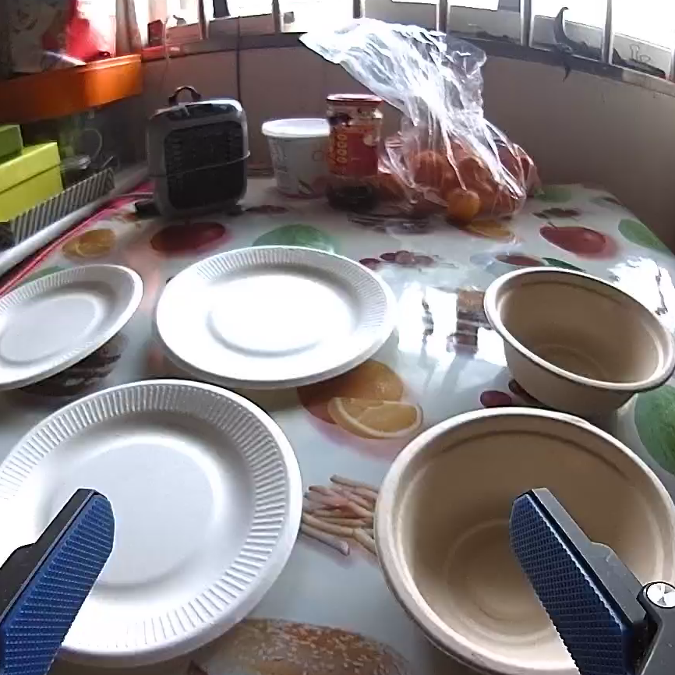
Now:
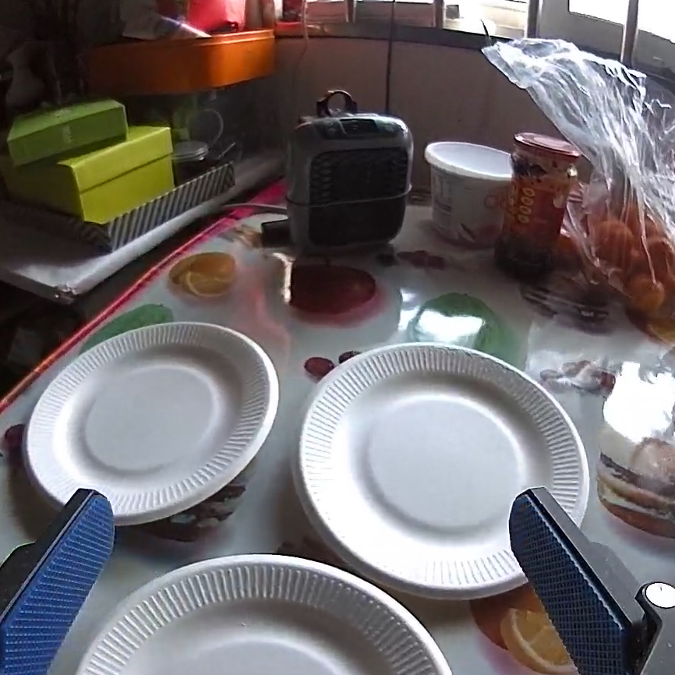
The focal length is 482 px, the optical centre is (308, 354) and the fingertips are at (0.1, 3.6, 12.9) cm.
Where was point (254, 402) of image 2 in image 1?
[124, 300]
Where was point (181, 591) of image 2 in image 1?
[70, 417]
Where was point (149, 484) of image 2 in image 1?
[47, 362]
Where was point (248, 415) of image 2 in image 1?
[120, 308]
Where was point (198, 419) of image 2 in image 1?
[84, 320]
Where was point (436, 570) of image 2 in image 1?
[269, 373]
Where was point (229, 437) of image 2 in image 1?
[106, 323]
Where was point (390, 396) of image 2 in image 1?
[230, 281]
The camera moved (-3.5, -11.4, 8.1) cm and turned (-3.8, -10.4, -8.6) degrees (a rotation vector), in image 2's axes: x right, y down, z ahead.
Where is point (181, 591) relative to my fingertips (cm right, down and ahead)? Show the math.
In image 1: (70, 417)
Lens distortion: too large to triangulate
Estimated depth ≈ 20.8 cm
Right of the camera ≈ -6.2 cm
Down from the camera ≈ 11.5 cm
Offset = (right, down, depth) - fingertips = (-6.2, 11.5, 20.8) - (0.1, 3.6, 12.9) = (-6.3, 7.9, 7.9) cm
Is that point where the fingertips would close? no
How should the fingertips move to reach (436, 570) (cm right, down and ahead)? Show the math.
In image 1: (269, 373)
Lens distortion: too large to triangulate
Estimated depth ≈ 21.3 cm
Right of the camera ≈ 6.2 cm
Down from the camera ≈ 10.5 cm
Offset = (right, down, depth) - fingertips = (6.2, 10.5, 21.3) - (0.1, 3.6, 12.9) = (6.1, 6.9, 8.4) cm
Is that point where the fingertips would close? no
